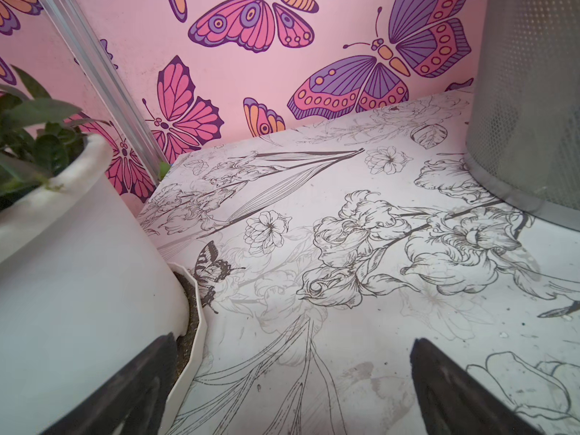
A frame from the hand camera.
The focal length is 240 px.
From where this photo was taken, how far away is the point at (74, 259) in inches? 4.6 inches.
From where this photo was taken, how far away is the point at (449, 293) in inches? 7.0 inches.
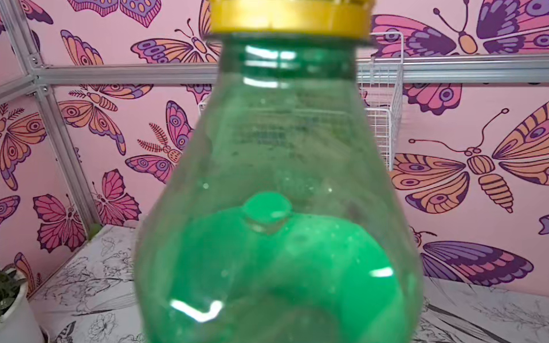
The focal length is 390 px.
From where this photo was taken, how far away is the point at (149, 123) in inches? 32.3 inches.
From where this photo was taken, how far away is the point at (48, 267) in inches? 37.1 inches.
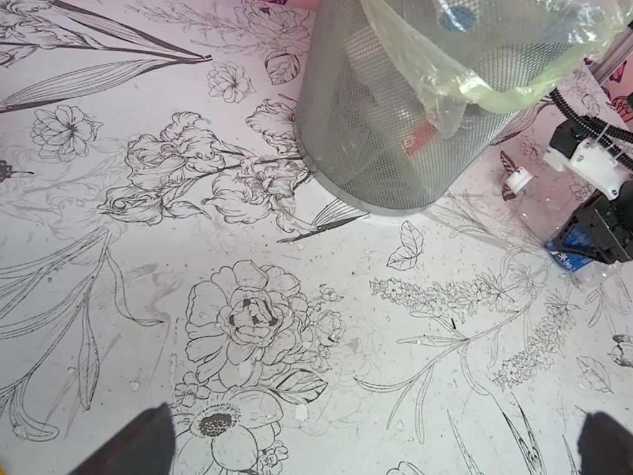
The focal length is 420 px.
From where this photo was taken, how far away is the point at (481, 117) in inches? 12.2 inches.
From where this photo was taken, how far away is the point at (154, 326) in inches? 14.6 inches.
